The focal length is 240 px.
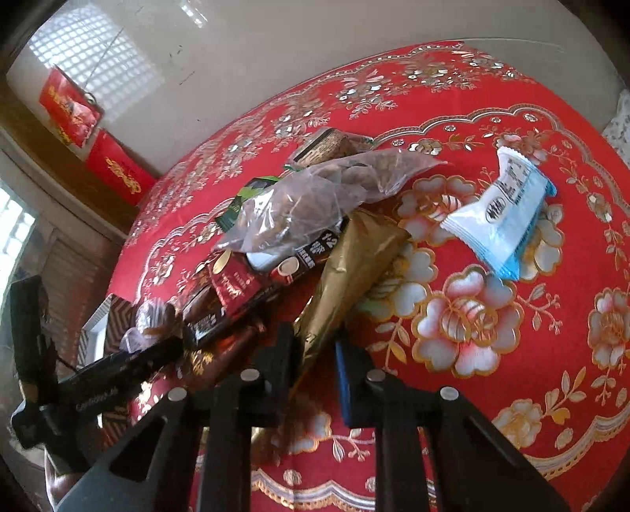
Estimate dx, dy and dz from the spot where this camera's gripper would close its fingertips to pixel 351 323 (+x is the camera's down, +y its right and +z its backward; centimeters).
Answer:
(-0.4, 2.1, -0.3)

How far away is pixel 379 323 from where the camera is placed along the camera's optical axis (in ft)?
0.411

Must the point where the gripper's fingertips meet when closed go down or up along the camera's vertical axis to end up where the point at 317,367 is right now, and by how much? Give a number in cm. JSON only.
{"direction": "down", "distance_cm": 2.1}

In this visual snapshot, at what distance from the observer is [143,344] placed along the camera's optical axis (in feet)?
0.541

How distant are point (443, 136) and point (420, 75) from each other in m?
0.160

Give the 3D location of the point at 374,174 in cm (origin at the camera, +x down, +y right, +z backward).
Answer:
(-5.2, 3.5, -12.9)

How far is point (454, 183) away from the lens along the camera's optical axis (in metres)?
0.139

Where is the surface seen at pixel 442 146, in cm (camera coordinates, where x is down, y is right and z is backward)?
(-9.6, 10.5, -15.7)

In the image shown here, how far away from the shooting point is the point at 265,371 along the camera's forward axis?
84 mm

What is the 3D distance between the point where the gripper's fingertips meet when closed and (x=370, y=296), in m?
0.038

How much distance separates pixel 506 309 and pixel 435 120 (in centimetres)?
17.6

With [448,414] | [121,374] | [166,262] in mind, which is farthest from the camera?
[166,262]

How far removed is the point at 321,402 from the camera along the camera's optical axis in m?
0.119

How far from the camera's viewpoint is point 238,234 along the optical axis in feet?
0.512

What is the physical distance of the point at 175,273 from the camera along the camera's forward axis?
0.252m

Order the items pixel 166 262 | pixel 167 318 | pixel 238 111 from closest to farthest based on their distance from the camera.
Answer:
pixel 167 318 < pixel 166 262 < pixel 238 111

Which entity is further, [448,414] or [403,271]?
[403,271]

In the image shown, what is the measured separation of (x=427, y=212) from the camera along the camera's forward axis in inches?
5.54

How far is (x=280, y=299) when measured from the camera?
0.163 metres

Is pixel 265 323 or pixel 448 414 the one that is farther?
pixel 265 323

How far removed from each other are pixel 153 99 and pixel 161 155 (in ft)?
0.549

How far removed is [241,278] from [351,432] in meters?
0.116

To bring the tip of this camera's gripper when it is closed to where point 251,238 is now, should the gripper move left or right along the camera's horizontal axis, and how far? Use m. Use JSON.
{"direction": "left", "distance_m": 0.038}

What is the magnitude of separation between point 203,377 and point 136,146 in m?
0.652

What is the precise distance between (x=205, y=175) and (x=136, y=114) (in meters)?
0.343

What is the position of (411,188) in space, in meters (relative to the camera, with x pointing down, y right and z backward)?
(-0.055, 0.070, -0.155)
